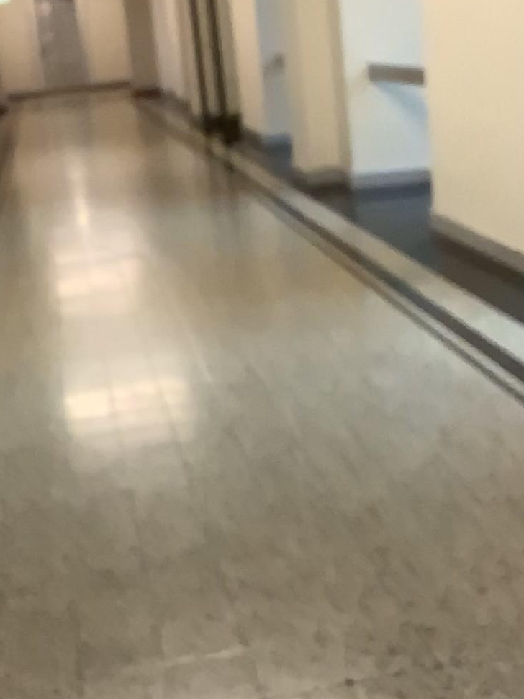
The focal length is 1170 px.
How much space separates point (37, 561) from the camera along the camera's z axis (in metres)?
3.35

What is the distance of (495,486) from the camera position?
3562mm

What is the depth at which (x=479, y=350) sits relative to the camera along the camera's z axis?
15.7 feet

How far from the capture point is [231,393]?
456 centimetres

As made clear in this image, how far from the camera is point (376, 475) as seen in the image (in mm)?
3723

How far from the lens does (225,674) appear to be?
2722 millimetres

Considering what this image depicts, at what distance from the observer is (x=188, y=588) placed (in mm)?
3127
